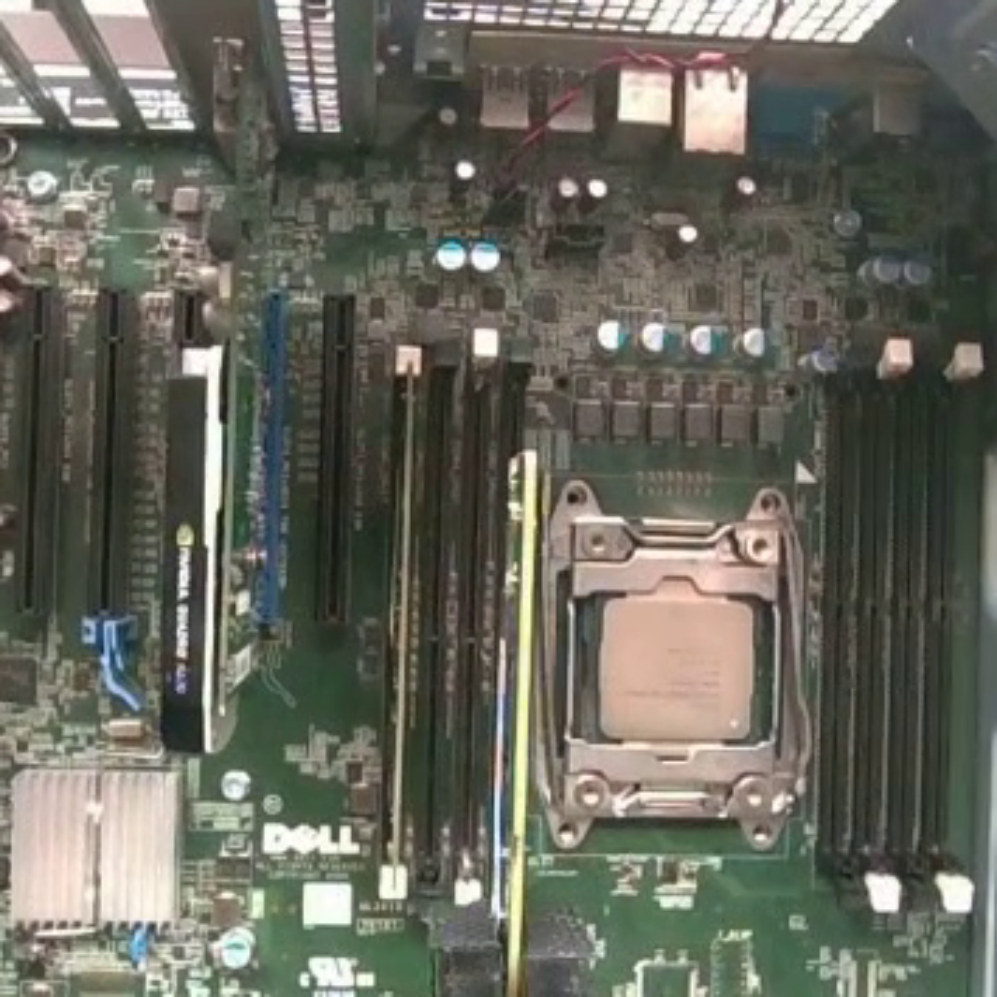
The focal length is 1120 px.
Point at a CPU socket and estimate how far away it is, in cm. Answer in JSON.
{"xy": [672, 613], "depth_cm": 31.0}
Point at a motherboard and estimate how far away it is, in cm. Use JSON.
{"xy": [417, 540], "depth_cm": 31.1}
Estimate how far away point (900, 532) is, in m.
0.319
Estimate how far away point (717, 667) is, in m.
0.311
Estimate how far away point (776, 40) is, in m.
0.283
